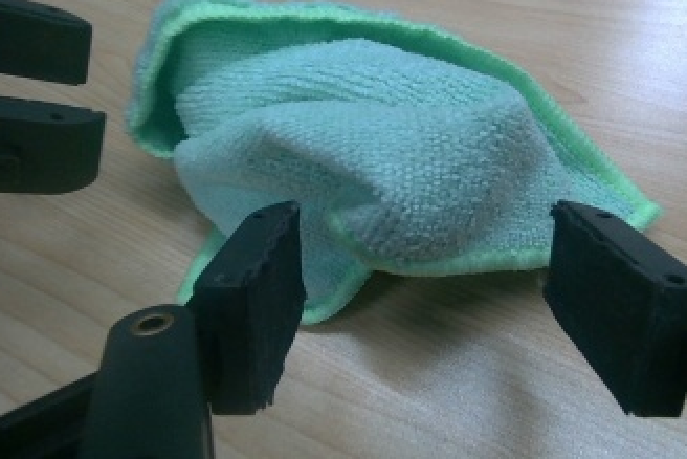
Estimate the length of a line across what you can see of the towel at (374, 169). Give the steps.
True size: about 16.8 cm
Edges: (137, 140), (656, 205)
Apparent size = sqrt((656 - 137)^2 + (205 - 140)^2) = 523 px
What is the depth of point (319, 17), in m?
0.111
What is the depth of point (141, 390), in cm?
5.2
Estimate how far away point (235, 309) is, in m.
0.066
